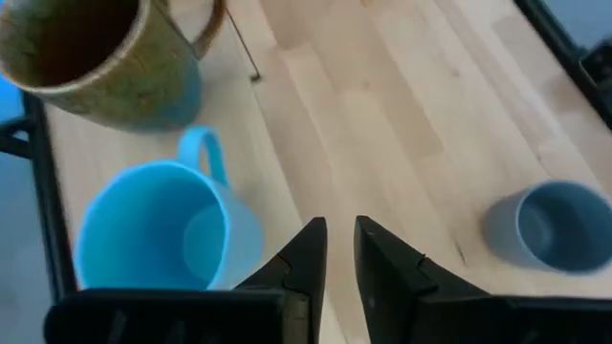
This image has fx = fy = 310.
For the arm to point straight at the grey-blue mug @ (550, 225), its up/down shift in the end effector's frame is 117 mm down.
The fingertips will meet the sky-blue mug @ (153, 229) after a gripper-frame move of 122 mm left, 56 mm down and 97 mm forward.
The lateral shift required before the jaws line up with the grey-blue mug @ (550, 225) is 264 mm right.
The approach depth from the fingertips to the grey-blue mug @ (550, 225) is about 213 mm.
